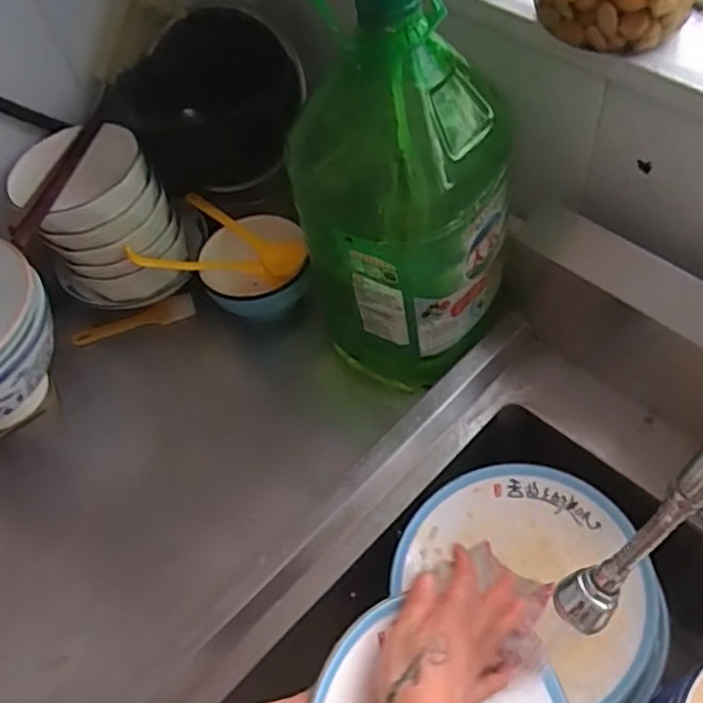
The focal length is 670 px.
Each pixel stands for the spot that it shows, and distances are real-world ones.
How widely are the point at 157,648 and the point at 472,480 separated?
0.340 m

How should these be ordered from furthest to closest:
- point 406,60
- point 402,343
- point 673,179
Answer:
point 402,343
point 673,179
point 406,60

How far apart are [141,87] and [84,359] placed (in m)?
0.346

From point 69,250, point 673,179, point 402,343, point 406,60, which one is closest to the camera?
point 406,60

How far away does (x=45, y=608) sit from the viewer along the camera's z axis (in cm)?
70.8

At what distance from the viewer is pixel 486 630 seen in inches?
19.50

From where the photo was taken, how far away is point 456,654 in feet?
1.469

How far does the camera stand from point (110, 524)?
0.781m

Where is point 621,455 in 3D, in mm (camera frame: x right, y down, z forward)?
(285, 110, 676)

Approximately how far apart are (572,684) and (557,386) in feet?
1.021

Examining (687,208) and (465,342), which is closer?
(687,208)

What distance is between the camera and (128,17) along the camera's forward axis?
2.860ft

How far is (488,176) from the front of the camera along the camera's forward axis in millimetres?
589

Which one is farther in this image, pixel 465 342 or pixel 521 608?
pixel 465 342

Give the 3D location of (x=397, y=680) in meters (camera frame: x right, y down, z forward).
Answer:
(0.031, 0.217, 0.431)

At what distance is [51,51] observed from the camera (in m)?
0.803

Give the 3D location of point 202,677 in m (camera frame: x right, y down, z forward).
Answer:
(-0.132, 0.294, 0.609)

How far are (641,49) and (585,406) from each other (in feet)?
1.148

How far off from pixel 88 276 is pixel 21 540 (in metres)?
0.308

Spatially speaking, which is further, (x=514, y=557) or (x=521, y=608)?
(x=514, y=557)

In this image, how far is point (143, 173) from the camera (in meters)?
0.792

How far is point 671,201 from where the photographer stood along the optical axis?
0.627 metres

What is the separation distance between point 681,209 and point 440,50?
274mm
